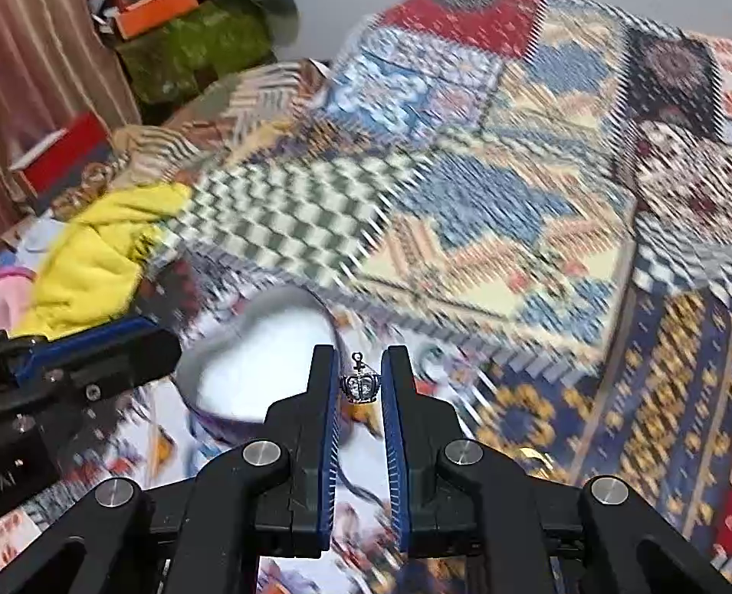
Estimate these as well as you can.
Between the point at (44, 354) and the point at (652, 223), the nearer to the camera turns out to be the point at (44, 354).
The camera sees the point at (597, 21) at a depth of 572 mm.
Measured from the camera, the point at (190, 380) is 264 mm away.
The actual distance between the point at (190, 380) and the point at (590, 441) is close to 227 mm.
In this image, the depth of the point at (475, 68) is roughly 593 mm.
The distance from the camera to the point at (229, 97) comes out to 1085 mm.
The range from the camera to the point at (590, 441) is 224 mm.
